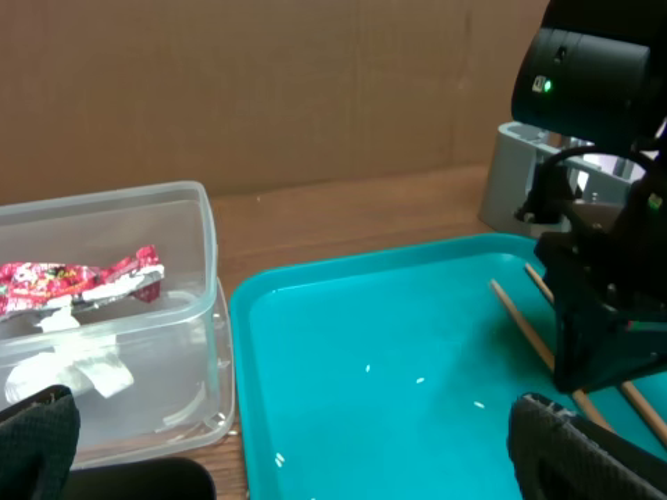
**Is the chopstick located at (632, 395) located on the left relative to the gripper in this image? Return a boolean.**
false

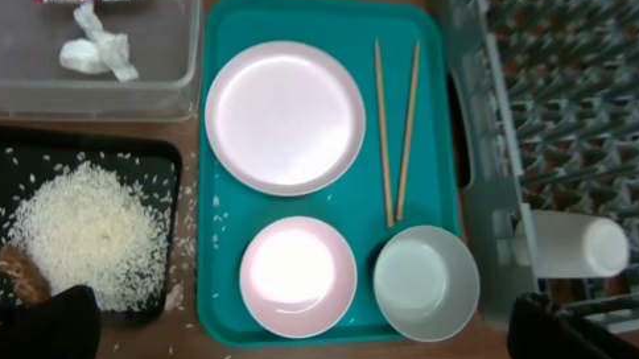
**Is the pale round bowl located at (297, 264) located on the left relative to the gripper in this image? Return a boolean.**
true

